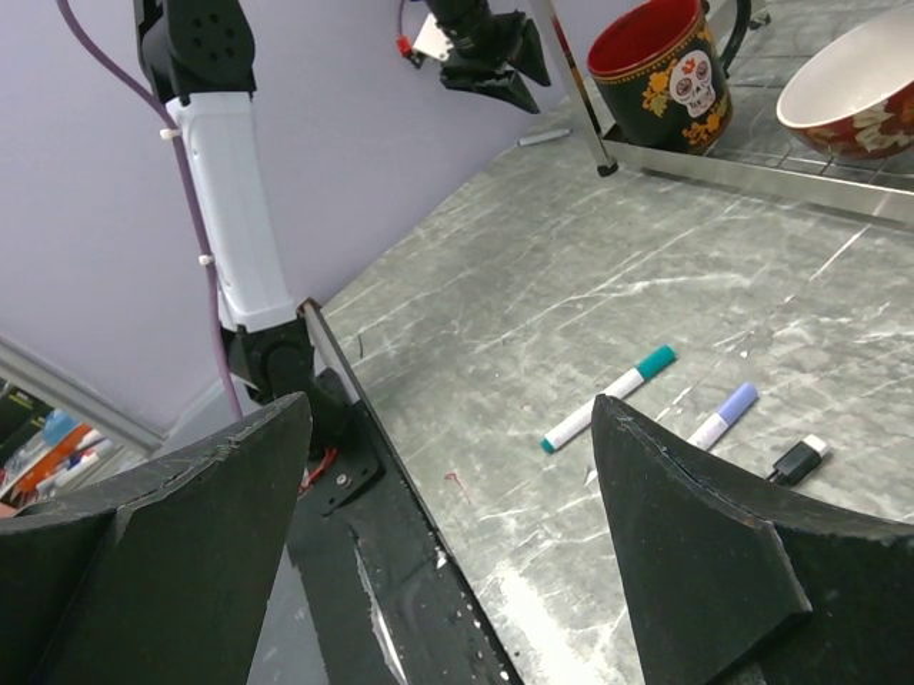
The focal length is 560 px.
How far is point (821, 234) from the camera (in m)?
0.425
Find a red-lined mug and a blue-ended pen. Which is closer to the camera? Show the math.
Red-lined mug: at (659, 72), depth ~ 47.4 cm
Blue-ended pen: at (744, 398), depth ~ 36.7 cm
Depths: 36.7 < 47.4
Answer: blue-ended pen
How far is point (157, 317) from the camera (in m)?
0.737
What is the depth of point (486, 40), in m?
0.630
